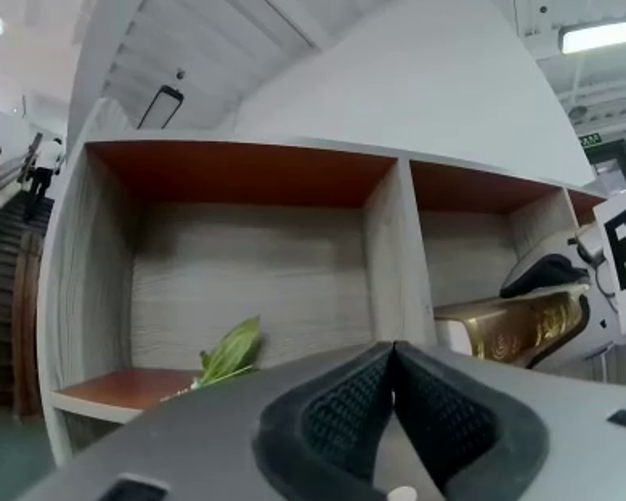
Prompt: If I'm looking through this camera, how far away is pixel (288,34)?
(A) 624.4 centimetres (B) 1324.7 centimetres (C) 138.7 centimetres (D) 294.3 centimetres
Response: (C)

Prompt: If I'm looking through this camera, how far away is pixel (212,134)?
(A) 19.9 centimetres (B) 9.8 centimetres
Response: (A)

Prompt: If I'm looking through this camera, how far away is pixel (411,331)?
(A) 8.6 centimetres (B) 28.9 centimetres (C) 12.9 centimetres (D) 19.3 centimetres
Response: (D)

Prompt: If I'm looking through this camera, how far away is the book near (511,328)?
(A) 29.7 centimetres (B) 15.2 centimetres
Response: (B)

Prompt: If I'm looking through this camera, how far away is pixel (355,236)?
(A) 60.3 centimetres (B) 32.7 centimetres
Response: (B)

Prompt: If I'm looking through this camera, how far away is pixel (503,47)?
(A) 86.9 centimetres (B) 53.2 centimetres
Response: (B)

